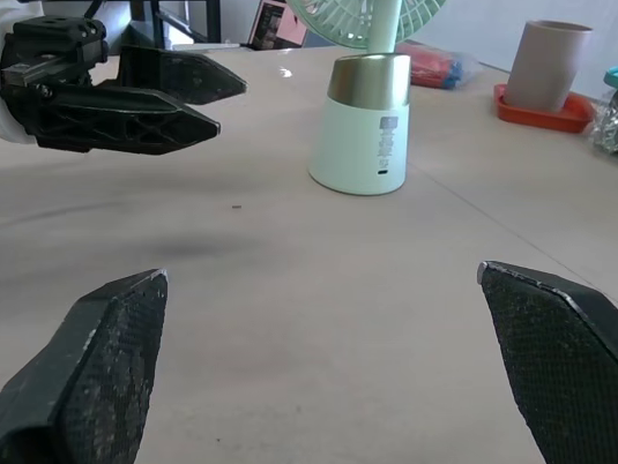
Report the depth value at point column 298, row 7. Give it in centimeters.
32cm, roughly.
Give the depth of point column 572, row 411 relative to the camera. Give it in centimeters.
7cm.
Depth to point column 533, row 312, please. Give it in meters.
Depth: 0.08m.
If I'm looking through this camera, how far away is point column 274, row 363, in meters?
It's roughly 0.21m from the lens.
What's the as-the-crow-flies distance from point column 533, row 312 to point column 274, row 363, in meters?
My estimate is 0.15m.
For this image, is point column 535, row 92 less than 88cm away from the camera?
Yes.
